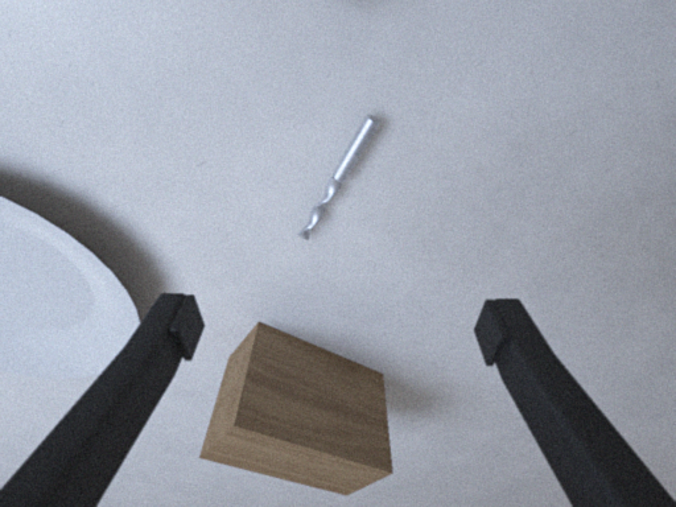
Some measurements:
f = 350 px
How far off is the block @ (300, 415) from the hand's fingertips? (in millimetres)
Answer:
About 178 mm
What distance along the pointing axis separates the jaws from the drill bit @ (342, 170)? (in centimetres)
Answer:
About 10.7 cm
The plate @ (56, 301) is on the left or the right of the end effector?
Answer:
Left
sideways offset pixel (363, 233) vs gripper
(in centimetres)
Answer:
1.5 cm right
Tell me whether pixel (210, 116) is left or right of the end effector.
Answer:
Left
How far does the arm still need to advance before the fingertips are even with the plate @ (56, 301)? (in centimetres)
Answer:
About 11.0 cm
